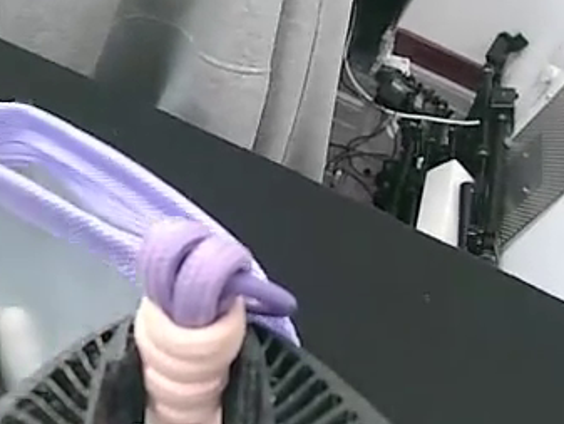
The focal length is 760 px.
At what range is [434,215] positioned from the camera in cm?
138.0

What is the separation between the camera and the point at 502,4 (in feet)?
5.63

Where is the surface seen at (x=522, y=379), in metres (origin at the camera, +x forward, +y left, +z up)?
(0.498, -0.153, -0.107)

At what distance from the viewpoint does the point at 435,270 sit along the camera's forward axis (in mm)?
529

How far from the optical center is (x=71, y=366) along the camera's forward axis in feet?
0.40

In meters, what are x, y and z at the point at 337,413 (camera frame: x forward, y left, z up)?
(0.113, -0.008, -0.030)

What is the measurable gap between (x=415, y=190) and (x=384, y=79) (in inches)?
13.99

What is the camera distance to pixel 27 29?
710mm

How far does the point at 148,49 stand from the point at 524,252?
77.7 centimetres

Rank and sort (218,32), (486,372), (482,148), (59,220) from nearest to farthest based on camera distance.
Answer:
(59,220) → (486,372) → (218,32) → (482,148)

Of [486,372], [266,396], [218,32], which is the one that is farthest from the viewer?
[218,32]

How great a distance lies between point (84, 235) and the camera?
167mm

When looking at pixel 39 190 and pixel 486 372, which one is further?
pixel 486 372

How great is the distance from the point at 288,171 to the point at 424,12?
56.16 inches

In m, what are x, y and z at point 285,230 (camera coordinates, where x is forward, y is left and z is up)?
(0.508, -0.002, -0.012)

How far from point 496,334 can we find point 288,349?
41.4 cm

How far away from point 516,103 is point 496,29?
0.24 meters

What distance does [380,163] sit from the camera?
160.8cm

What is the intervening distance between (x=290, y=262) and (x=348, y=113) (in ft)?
4.00

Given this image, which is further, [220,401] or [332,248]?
[332,248]

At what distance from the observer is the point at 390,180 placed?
1.54 m

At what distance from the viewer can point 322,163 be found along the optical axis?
3.098 feet

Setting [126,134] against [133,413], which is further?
[126,134]
